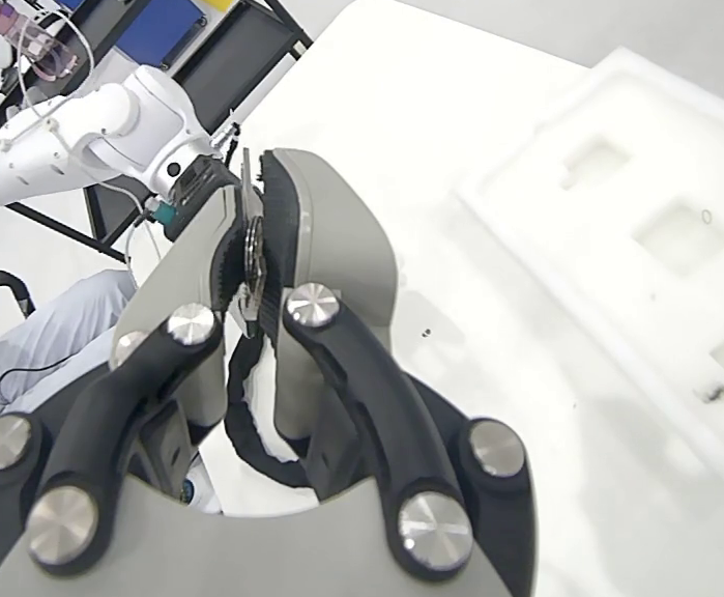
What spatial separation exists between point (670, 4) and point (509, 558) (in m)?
1.478

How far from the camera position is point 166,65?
2047mm

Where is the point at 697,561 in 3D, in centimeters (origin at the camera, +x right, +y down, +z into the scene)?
(21.9, 17.0, 38.6)

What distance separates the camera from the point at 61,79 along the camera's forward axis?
37.50 inches

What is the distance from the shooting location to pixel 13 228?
2456 millimetres

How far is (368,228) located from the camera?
103 mm

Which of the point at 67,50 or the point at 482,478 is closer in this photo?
the point at 482,478

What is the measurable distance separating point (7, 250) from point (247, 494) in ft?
8.460

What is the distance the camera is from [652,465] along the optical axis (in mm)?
412

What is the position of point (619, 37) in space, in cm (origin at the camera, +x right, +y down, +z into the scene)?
(63.2, -62.1, 117.9)

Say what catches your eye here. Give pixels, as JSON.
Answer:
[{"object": "key", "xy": [245, 167]}]

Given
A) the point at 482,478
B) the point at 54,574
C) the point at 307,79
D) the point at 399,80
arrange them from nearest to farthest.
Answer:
the point at 54,574 → the point at 482,478 → the point at 399,80 → the point at 307,79

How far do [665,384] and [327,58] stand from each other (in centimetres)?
59.0

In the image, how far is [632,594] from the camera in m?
0.397

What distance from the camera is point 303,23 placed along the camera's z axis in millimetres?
1787

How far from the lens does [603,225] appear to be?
43.9cm

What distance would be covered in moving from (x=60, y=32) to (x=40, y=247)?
4.878ft

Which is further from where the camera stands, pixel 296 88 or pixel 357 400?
pixel 296 88
